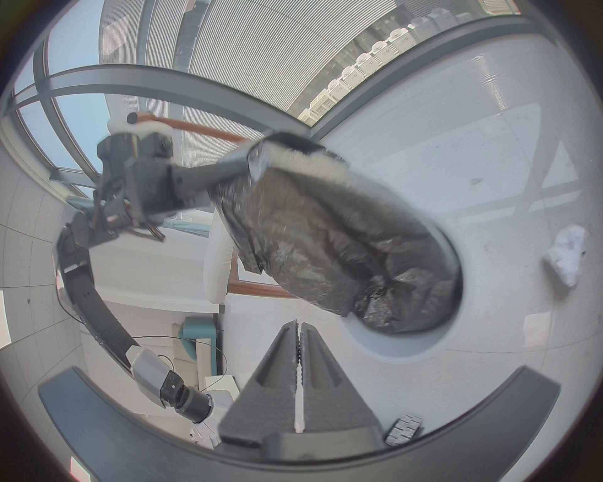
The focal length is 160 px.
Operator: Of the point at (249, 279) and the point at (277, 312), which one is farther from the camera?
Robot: The point at (277, 312)
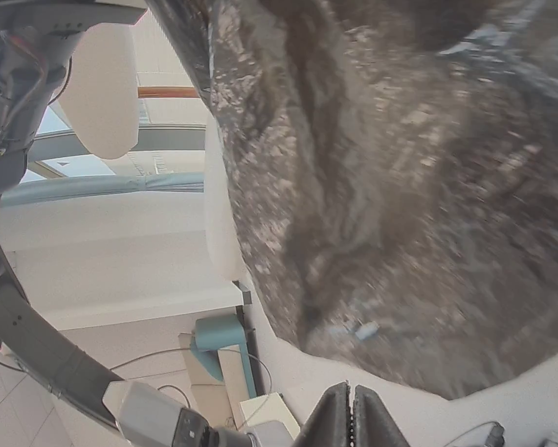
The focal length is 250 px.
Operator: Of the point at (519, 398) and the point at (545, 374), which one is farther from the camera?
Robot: The point at (519, 398)
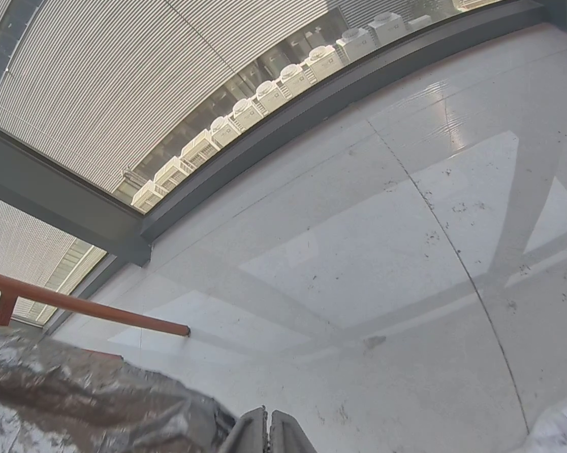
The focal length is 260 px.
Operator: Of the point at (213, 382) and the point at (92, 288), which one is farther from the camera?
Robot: The point at (92, 288)
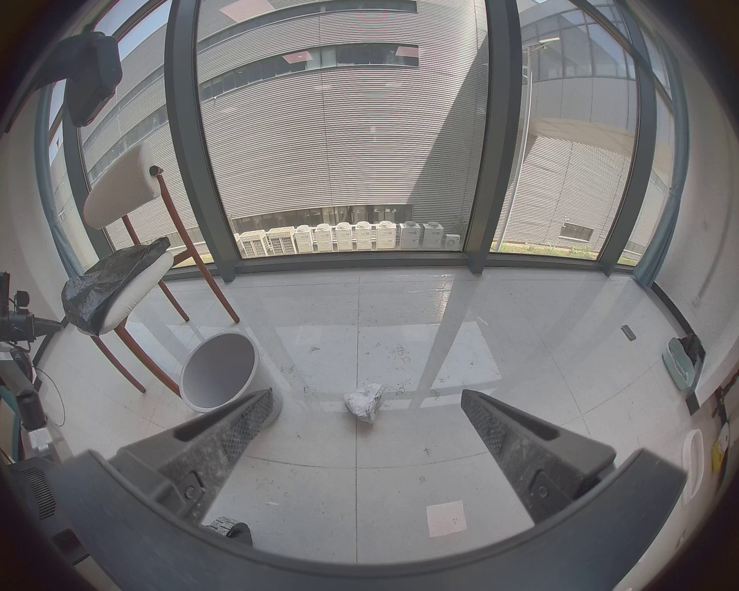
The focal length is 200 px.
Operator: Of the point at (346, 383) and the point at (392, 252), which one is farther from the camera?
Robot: The point at (392, 252)
